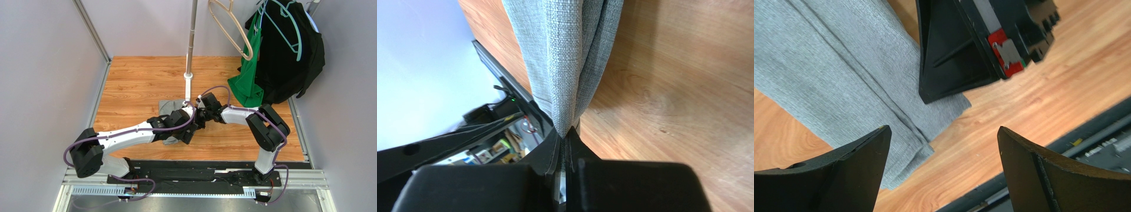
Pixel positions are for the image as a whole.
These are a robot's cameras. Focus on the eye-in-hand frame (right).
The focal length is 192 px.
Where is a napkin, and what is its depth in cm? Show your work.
Pixel: (842, 75)
Edge pixels: (804, 125), (894, 12)
Apparent size = sqrt((894 - 804)**2 + (125 - 12)**2) = 144 px
Actual size ~ 15.0 cm
Distance = focal length * actual size / apparent size = 192 * 15.0 / 144 = 20.0 cm
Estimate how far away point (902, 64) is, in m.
0.197
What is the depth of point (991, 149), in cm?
23.3
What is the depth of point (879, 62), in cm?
19.8
